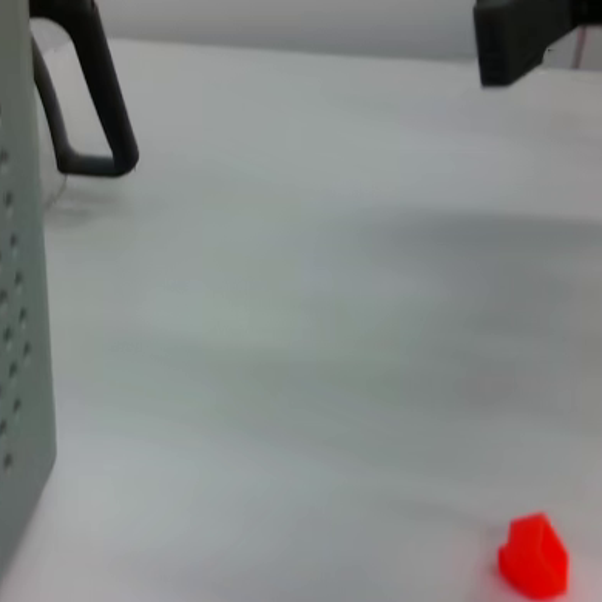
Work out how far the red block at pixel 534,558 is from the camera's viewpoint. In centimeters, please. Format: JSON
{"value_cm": 24.1}
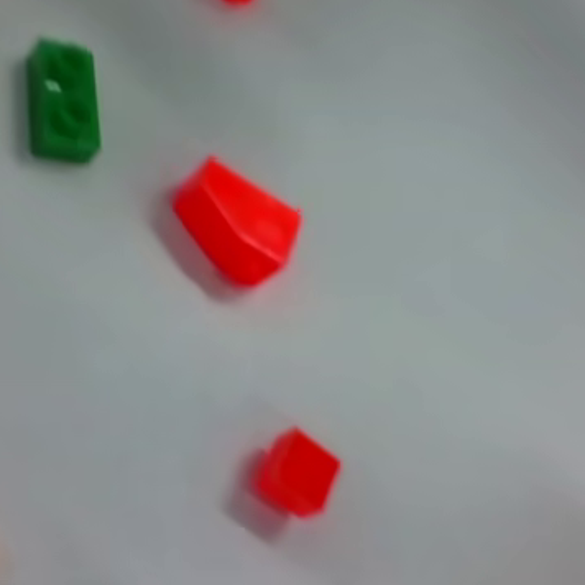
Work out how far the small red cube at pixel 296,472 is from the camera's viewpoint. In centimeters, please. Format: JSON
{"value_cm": 24.1}
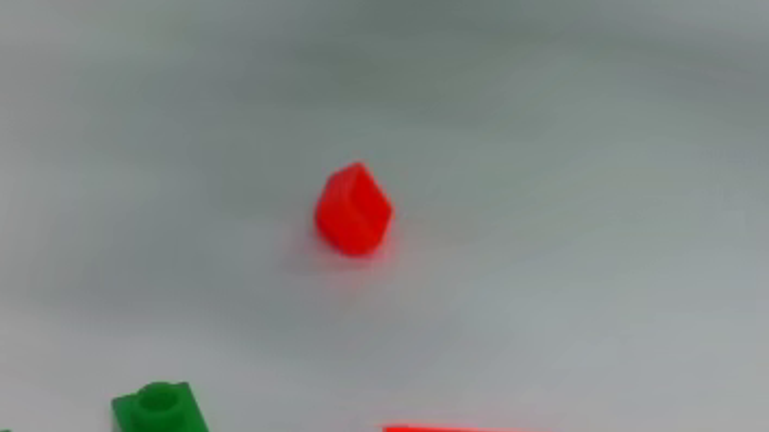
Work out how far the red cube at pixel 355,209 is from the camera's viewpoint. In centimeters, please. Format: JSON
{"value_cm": 30.9}
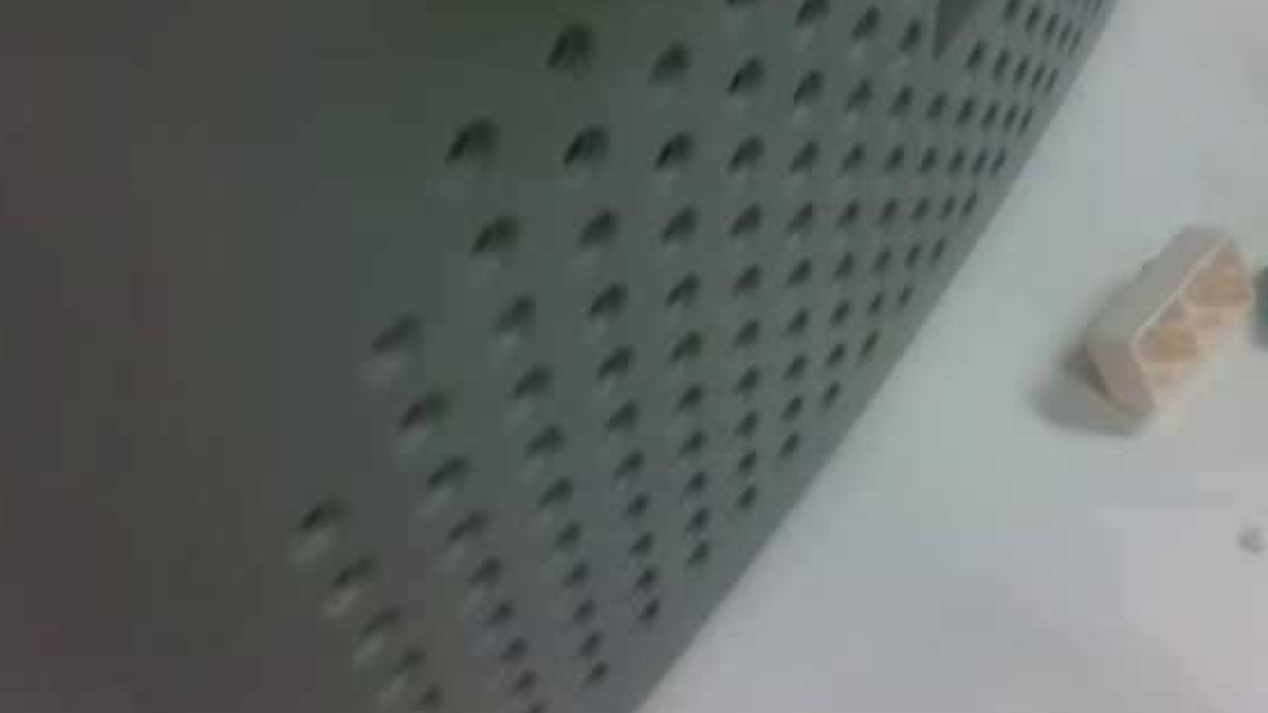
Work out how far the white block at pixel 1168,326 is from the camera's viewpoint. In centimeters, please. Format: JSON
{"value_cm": 23.5}
